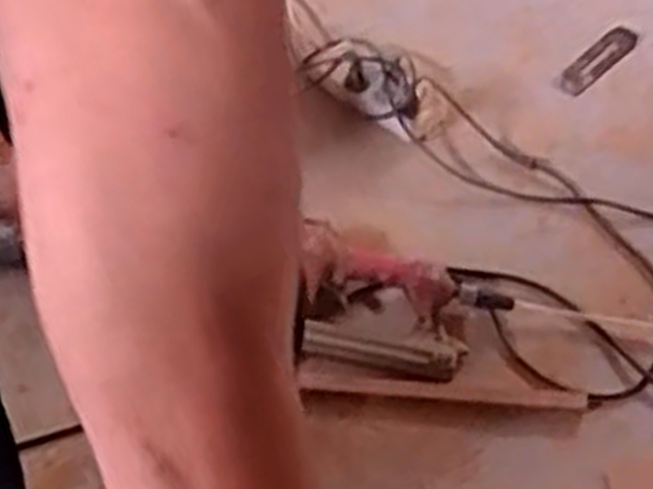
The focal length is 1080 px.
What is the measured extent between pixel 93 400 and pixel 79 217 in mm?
61

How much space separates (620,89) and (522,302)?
1.465ft

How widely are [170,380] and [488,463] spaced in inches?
33.24

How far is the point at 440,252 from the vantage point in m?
1.33

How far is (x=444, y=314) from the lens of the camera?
1.25 meters

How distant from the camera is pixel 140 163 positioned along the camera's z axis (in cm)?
32.5

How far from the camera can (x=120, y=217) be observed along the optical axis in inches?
12.94

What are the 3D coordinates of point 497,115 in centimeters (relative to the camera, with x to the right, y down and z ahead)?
(23.8, -18.0, 149.3)

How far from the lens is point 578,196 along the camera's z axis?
1399 mm

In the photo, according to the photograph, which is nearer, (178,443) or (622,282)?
(178,443)

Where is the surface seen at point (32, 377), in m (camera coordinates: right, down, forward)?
(-0.323, 0.146, 1.212)

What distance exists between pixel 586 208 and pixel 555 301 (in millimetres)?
162

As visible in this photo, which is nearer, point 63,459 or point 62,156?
point 62,156

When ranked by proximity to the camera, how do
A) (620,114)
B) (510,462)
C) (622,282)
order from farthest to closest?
(620,114) → (622,282) → (510,462)

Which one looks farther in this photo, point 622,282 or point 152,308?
point 622,282

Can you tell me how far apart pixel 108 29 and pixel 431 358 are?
94.7cm

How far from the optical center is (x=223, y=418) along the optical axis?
349mm

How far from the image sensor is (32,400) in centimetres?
119.7

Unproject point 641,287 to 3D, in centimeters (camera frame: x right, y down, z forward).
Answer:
(38.3, 5.2, 130.1)

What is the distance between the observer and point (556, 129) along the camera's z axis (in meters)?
1.47

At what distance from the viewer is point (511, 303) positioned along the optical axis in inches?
49.53

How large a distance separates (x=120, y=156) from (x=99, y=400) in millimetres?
80

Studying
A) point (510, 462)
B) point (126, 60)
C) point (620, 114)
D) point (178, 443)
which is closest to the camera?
point (126, 60)
